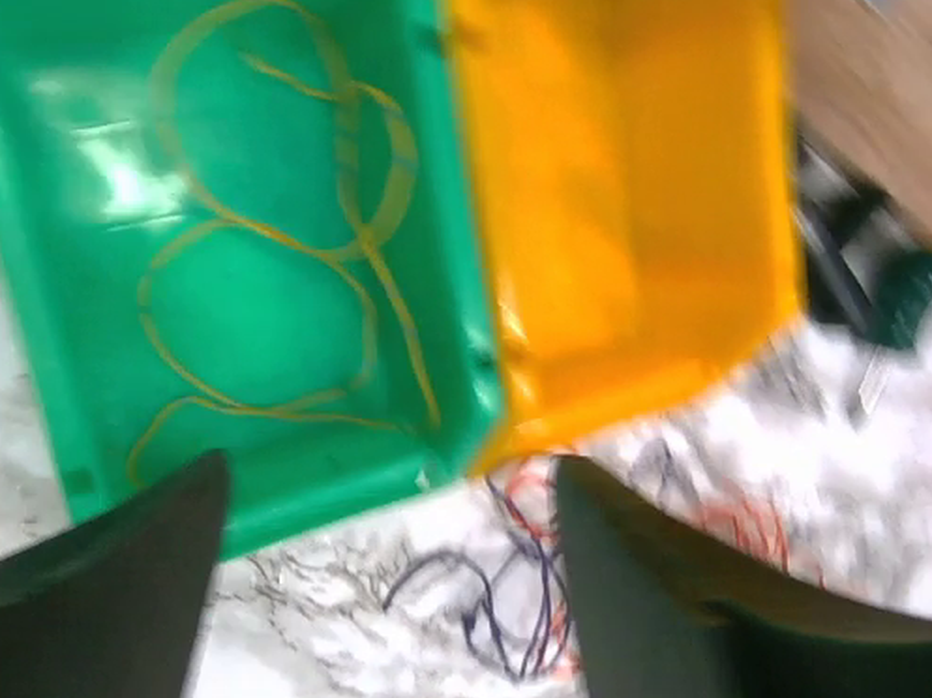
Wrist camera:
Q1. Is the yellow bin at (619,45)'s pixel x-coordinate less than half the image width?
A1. no

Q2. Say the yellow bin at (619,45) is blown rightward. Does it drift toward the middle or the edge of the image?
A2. the edge

